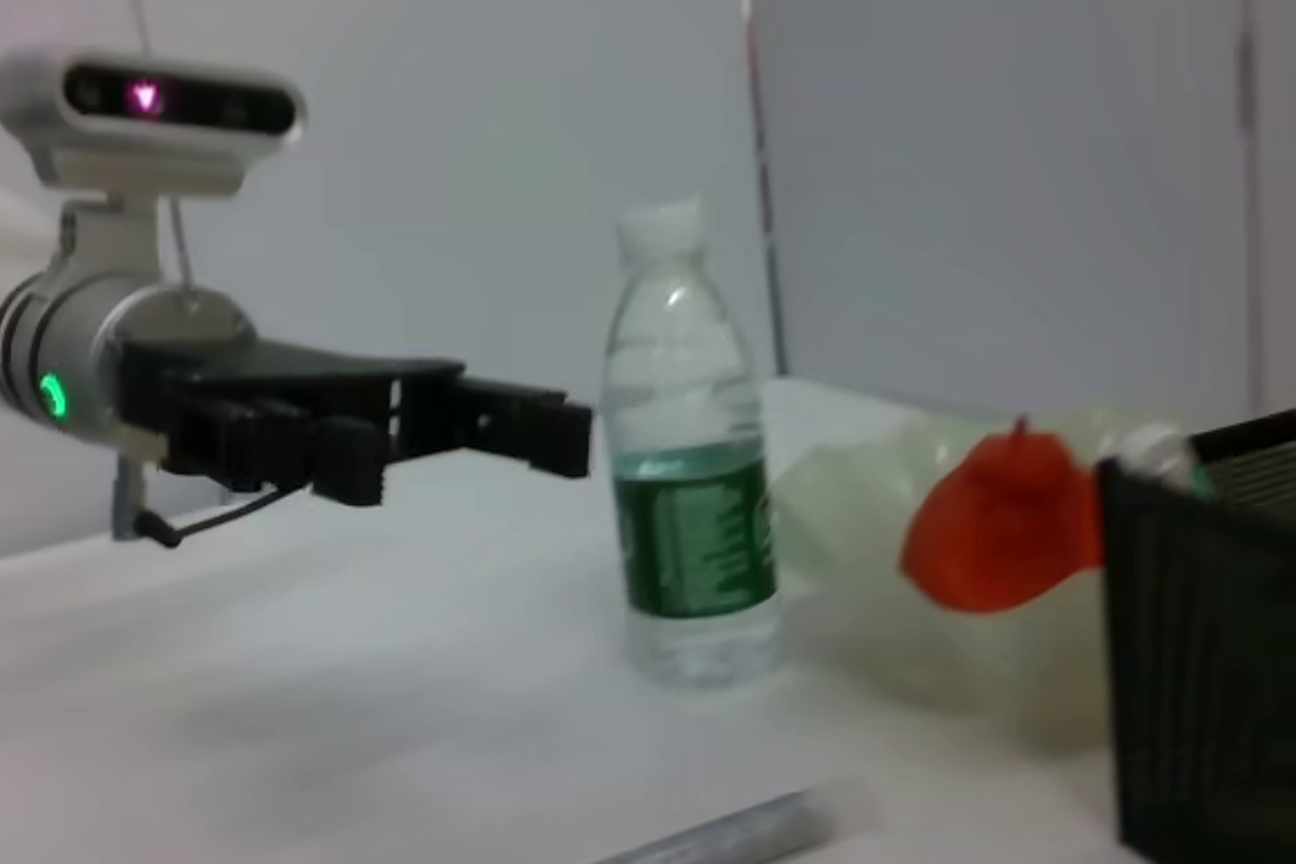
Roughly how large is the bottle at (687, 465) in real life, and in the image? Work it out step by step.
Physical size ≈ 18.0 cm
Edges: (658, 206), (712, 686)
Size in the image = √((712 − 658)² + (686 − 206)²) = 483 px
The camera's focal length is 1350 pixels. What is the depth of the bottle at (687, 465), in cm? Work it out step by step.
Distance = focal length × physical size ÷ size in the image = 1350 × 18.0 ÷ 483 = 50.3 cm
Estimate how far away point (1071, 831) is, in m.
0.390
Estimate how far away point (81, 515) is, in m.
0.845
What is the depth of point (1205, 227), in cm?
64.9
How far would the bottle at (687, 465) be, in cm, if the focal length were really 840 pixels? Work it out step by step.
Distance = focal length × physical size ÷ size in the image = 840 × 18.0 ÷ 483 = 31.3 cm
